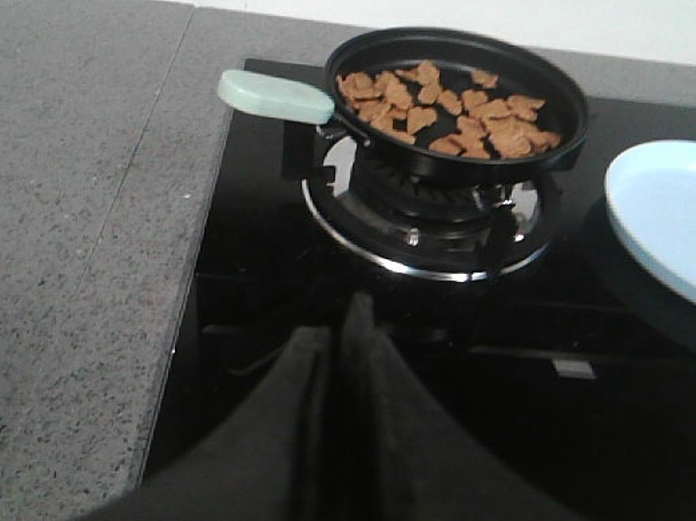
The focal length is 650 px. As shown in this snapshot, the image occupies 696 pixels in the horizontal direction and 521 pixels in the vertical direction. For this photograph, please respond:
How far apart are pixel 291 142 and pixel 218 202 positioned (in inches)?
2.57

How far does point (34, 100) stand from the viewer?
0.492 m

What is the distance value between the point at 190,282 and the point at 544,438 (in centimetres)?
20.7

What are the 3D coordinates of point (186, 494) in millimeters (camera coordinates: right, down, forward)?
(-16, 23, 65)

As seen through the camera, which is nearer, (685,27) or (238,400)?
(238,400)

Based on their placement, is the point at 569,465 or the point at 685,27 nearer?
the point at 569,465

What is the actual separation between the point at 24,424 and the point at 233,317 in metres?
0.110

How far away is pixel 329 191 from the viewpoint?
428 mm

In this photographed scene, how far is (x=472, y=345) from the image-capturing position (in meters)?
0.368

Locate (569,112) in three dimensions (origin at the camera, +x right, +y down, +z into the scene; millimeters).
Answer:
(138, -92, 405)

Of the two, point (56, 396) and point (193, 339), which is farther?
point (193, 339)

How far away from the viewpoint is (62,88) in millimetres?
508

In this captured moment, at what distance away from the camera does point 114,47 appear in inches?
22.16

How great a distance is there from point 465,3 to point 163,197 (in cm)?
38.6

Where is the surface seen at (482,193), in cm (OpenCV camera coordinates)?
(7.6, -3.8, 36.8)

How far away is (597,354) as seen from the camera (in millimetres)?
374

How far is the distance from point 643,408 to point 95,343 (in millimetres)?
288

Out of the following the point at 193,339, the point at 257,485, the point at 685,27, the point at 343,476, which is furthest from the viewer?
the point at 685,27

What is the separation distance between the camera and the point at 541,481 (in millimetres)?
315

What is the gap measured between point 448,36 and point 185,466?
0.438m

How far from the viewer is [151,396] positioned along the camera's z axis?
12.87 inches

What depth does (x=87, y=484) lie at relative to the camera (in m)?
0.293

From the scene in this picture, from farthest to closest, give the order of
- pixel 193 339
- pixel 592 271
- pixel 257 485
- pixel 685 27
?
pixel 685 27, pixel 592 271, pixel 193 339, pixel 257 485
